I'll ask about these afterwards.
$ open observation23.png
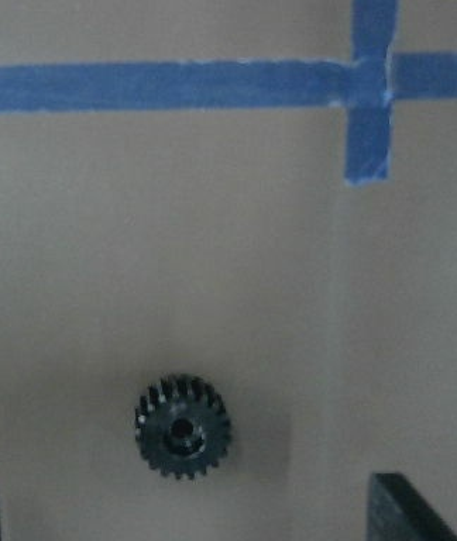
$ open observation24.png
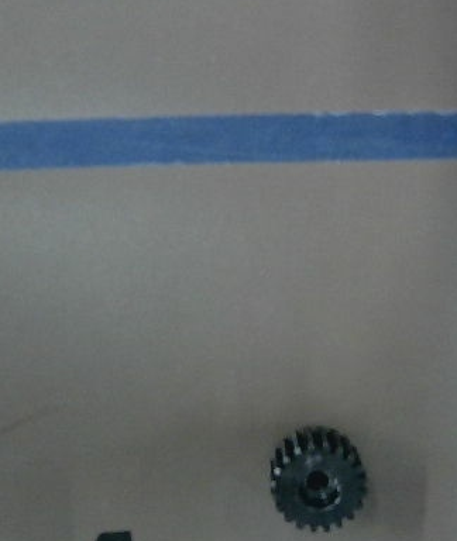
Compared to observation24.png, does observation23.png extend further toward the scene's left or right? right
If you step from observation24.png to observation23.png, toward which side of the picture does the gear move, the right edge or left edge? left edge
